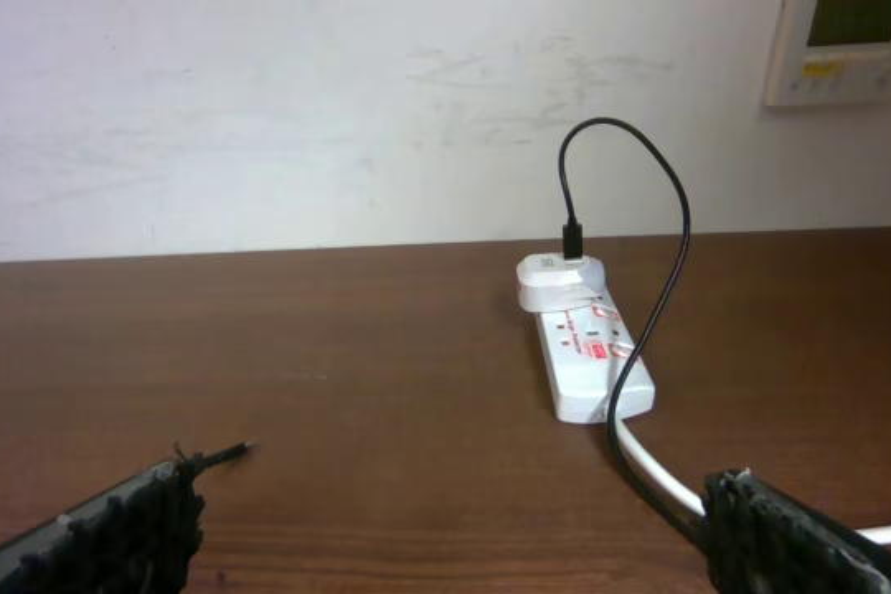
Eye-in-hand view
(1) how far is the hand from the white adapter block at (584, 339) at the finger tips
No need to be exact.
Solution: The gap is 31 cm.
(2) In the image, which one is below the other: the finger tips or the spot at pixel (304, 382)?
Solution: In the image, the finger tips are below the spot at pixel (304, 382).
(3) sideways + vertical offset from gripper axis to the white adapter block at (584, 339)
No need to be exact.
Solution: Go 9 cm right and 12 cm down.
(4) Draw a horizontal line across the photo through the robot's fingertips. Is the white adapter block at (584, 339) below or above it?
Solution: In the photo, the white adapter block at (584, 339) is above the robot's fingertips.
